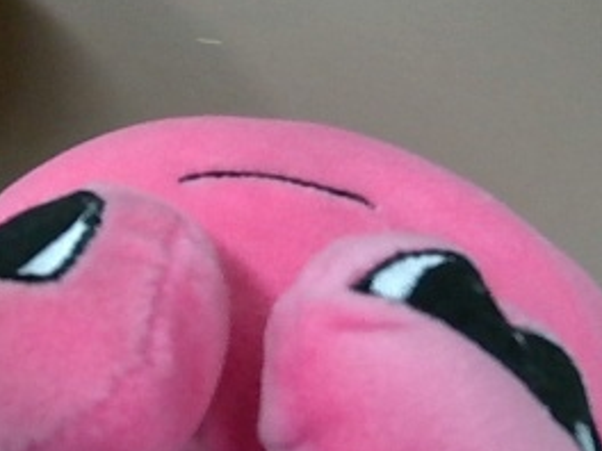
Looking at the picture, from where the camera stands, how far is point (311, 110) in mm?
425

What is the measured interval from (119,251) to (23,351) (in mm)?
22

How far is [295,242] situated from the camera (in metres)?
0.156

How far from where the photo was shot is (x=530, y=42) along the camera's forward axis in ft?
1.347

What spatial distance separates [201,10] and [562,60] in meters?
0.169

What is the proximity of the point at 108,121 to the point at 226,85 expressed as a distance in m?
0.061

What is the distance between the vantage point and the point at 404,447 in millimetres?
112

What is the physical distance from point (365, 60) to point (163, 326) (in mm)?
316

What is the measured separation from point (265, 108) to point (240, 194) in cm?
26.7

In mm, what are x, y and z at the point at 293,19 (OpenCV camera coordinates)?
(-4, -95, 419)

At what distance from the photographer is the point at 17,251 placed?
0.417ft

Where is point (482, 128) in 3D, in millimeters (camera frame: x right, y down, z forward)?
(85, -45, 419)

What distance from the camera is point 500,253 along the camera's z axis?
0.535 ft

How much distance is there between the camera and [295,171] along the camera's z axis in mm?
174

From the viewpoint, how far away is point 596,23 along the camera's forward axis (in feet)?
1.334

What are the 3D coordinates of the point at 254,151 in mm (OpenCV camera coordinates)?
(-9, -15, 179)

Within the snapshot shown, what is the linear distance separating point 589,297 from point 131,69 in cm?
30.2

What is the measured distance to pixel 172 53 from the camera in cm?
42.7
